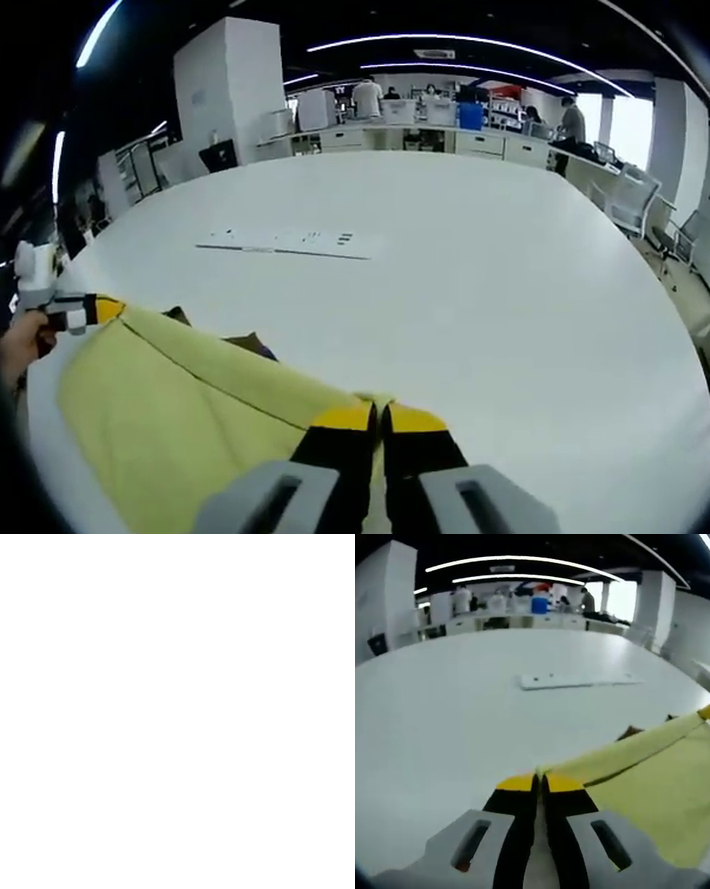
Estimate how far the white strip near x=285, y=243 lies from point x=297, y=384 in the physical scene.
Options: 209mm | 104mm | 423mm | 51mm
209mm
Distance between point x=389, y=179 and point x=240, y=281 please
Options: 347mm | 688mm
347mm
Which of the two, the white strip near x=285, y=243 or point x=389, y=179, is further from the camera?
Options: point x=389, y=179 | the white strip near x=285, y=243
point x=389, y=179
How far away from the viewer does point x=573, y=400 sit?
Options: 29mm | 97mm | 53mm
97mm
I'm trying to figure out how much farther back point x=240, y=281 is than point x=297, y=384. Any idea?
Options: 346mm | 580mm | 206mm | 123mm
123mm
Which lies at a shorter distance from the camera: point x=240, y=235 or point x=519, y=171?
Options: point x=519, y=171 | point x=240, y=235
point x=240, y=235
